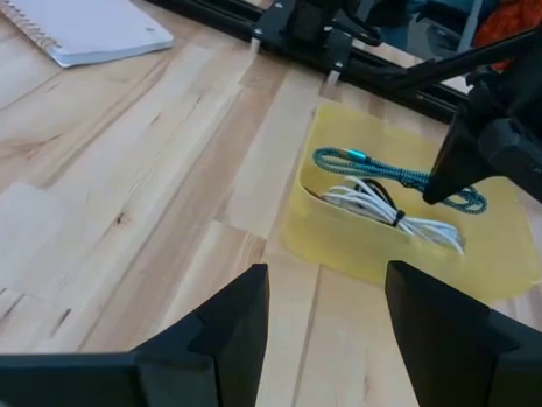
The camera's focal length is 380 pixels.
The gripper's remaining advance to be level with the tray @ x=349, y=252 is 14.9cm.
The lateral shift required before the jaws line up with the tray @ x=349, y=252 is 3.0cm to the right.
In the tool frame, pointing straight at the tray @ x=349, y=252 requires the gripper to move down.
